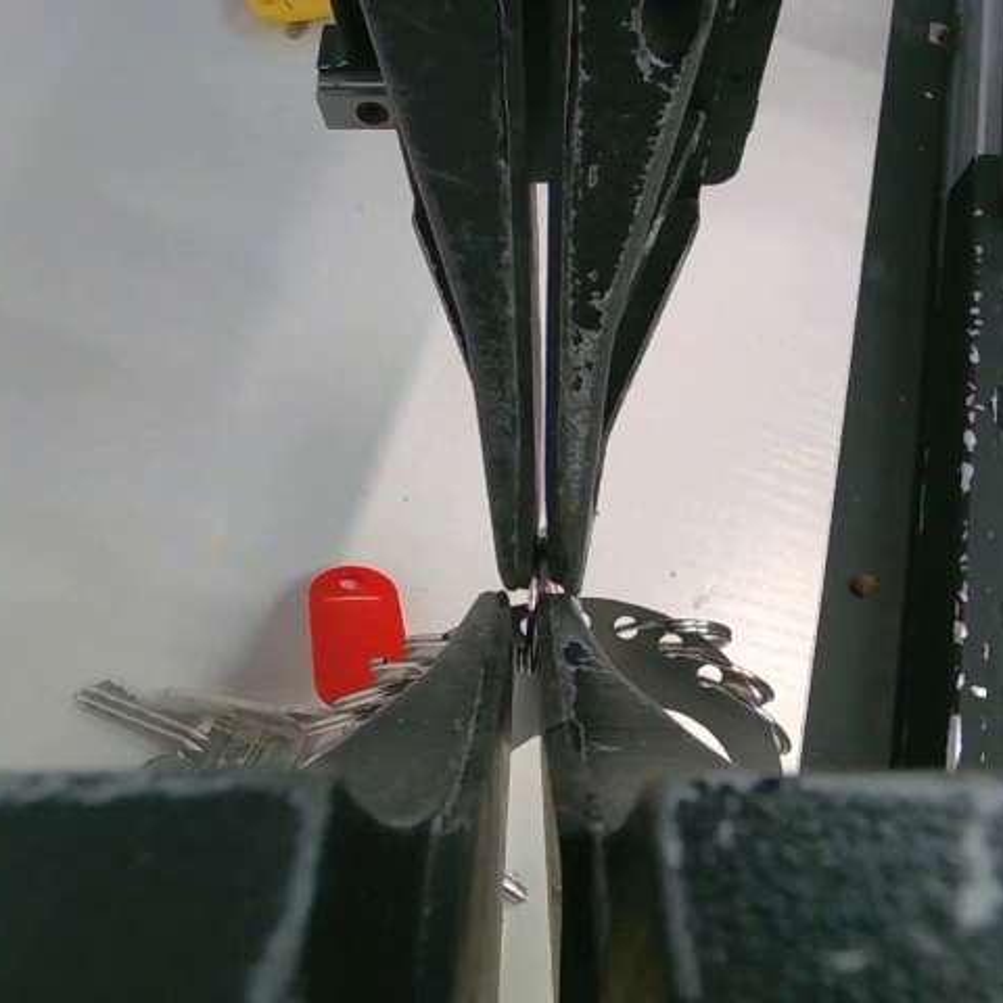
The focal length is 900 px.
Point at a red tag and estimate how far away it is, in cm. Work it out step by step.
Position in the image: (354, 596)
Edges: (312, 637), (404, 629)
Span in pixels = √((404 - 312)² + (637 - 629)²) = 92 px
Real span ≈ 2.1 cm
Distance from the camera = focal length × real span / span in pixels = 900 × 2.1 / 92 = 20.5 cm
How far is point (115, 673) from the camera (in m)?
0.213
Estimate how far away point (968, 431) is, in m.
0.288
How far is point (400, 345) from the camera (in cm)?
26.5
